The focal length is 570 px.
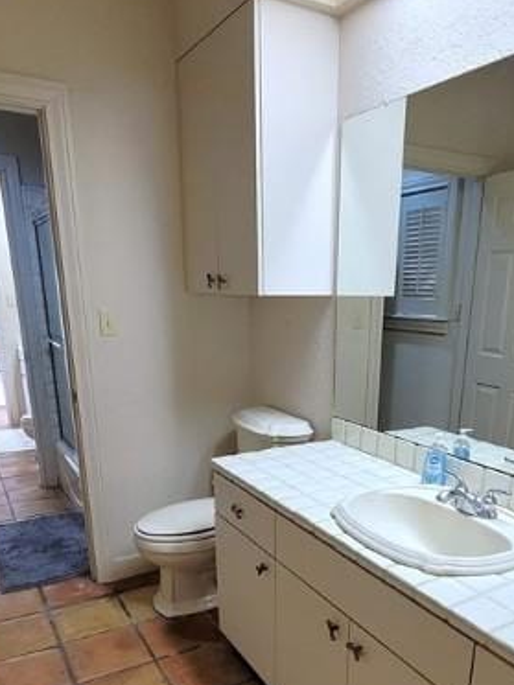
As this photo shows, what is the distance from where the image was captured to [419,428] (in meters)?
1.87

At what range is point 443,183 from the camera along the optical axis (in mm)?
1846

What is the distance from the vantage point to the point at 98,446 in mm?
2586

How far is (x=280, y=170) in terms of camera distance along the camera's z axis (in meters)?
2.12

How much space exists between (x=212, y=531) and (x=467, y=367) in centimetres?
120

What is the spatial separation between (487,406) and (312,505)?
0.59 m

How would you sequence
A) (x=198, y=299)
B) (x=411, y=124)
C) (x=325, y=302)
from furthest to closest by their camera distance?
(x=198, y=299) → (x=325, y=302) → (x=411, y=124)

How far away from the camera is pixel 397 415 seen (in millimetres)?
1965

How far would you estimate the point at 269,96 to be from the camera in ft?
6.85

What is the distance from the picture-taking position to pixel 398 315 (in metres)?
1.99

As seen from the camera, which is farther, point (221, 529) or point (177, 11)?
point (177, 11)

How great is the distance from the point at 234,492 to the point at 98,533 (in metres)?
1.05

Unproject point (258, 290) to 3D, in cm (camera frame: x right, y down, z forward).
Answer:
(2, -15, 212)

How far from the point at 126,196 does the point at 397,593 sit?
201 cm

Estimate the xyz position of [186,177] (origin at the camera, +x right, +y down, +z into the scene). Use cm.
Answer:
(-28, -64, 266)

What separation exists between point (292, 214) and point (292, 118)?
29cm

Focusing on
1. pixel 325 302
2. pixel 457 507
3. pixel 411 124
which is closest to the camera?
pixel 457 507

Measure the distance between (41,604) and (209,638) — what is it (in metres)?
0.84

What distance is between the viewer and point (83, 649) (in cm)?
212

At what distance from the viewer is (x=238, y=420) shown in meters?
2.61

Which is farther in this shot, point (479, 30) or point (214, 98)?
point (214, 98)

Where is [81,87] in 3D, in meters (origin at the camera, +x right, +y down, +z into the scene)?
(-0.64, -0.91, 2.52)

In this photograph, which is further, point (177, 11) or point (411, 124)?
point (177, 11)
